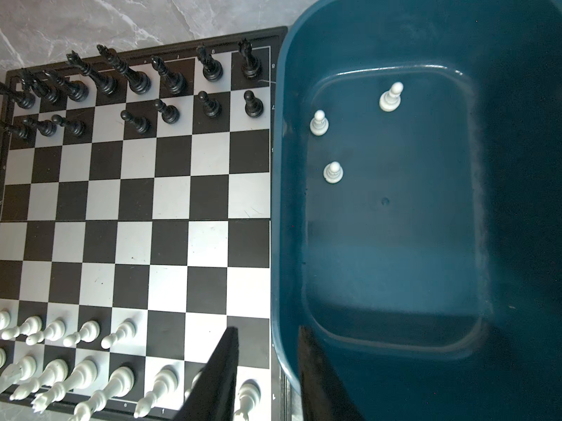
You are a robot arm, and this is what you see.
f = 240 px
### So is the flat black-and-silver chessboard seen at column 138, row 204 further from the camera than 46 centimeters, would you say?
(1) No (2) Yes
(1)

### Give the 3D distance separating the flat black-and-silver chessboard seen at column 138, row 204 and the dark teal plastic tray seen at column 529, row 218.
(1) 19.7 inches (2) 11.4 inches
(2)

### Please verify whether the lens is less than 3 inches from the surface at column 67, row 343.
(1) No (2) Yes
(1)

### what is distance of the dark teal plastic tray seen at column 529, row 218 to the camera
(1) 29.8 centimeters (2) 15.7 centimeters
(2)

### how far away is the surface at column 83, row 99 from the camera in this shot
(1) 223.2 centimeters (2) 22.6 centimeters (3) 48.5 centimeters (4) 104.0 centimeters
(2)

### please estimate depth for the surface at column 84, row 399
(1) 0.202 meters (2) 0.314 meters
(1)

